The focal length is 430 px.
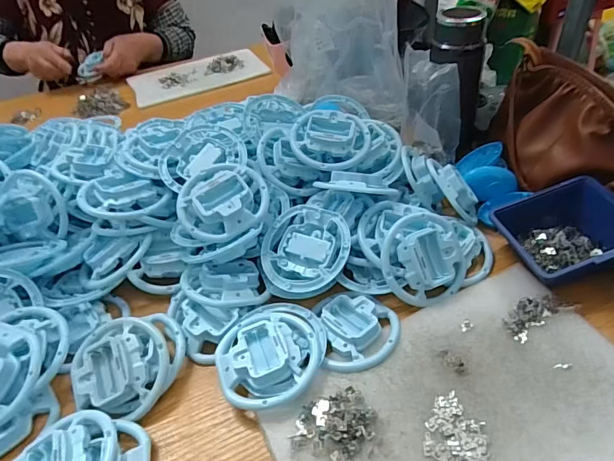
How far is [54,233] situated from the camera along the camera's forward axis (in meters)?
0.589

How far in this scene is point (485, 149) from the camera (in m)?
0.607

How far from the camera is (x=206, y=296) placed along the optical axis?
1.602 feet

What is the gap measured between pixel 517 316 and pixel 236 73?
82.6cm

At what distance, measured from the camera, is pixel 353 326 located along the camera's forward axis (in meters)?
0.450

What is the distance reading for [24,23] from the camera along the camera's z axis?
1.124 meters

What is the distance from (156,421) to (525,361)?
0.358 m

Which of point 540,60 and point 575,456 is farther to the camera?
point 540,60

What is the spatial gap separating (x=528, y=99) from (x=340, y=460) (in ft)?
1.610

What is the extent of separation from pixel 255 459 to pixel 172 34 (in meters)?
1.137

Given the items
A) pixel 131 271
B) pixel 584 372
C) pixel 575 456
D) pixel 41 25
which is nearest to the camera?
pixel 575 456

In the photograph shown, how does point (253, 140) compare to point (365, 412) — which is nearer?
point (365, 412)

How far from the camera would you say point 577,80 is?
20.21 inches

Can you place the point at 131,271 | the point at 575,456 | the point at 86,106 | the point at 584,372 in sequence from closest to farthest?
the point at 575,456 < the point at 584,372 < the point at 131,271 < the point at 86,106

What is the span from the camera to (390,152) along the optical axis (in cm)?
57.5

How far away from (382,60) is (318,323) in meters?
0.414

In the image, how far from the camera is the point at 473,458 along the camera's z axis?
35.0 centimetres

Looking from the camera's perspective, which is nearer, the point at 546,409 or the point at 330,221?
the point at 546,409

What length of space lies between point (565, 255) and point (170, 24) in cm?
114.4

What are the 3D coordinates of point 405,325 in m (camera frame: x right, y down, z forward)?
(0.106, 0.102, 0.459)

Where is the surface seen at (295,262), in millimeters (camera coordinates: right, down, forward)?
(-12, 37, 501)

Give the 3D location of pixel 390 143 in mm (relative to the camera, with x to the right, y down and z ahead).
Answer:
(112, -115, 572)

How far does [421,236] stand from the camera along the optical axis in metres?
0.470
